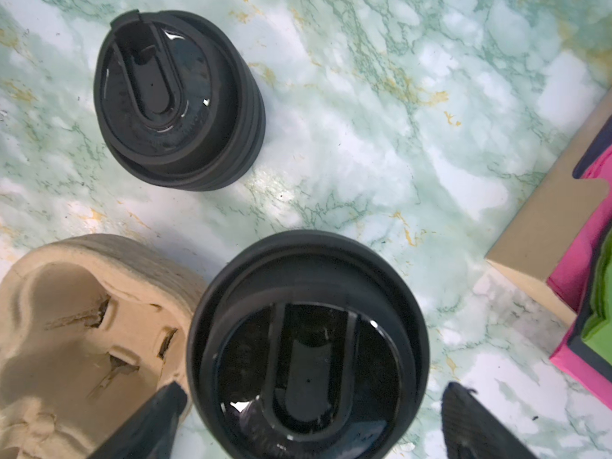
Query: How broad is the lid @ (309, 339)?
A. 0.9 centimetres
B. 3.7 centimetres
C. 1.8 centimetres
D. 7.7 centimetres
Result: D.
